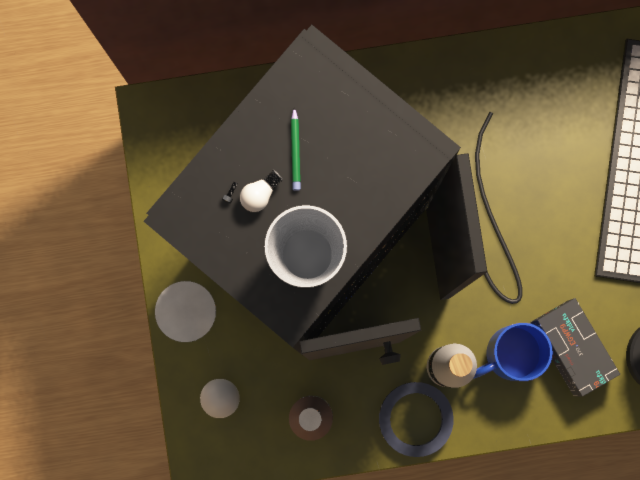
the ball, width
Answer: Around 6 centimetres.
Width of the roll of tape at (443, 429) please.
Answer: Around 11 centimetres.
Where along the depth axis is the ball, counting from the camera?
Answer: Around 204 centimetres.
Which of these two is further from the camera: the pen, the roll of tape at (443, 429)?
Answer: The roll of tape.
